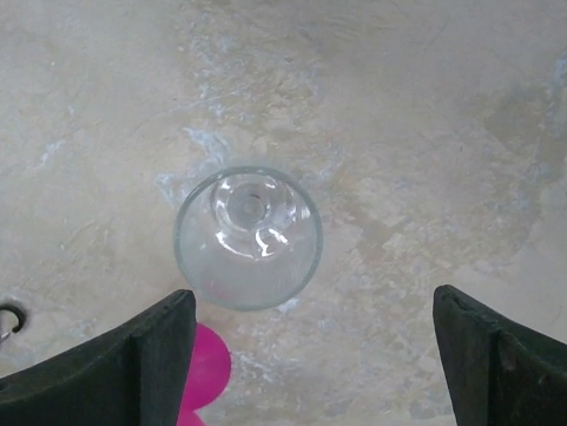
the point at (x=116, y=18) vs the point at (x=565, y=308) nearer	The point at (x=116, y=18)
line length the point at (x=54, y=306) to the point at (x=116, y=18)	8 inches
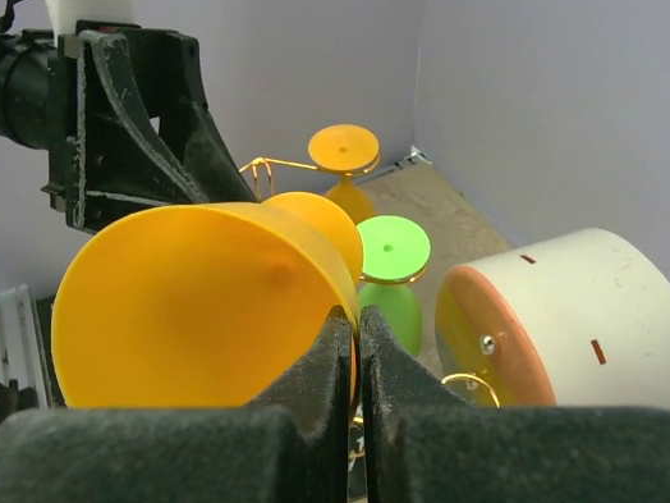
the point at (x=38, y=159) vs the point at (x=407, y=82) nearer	The point at (x=38, y=159)
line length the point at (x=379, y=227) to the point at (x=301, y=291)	11 inches
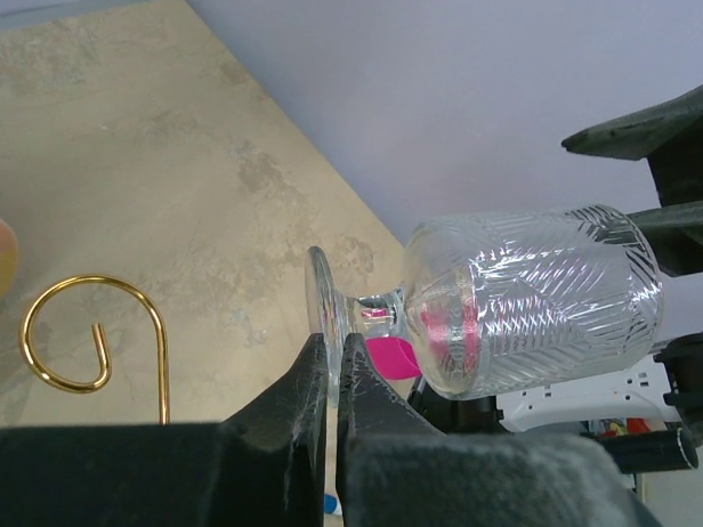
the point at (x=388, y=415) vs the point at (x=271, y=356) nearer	The point at (x=388, y=415)
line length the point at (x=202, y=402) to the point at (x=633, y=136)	19 inches
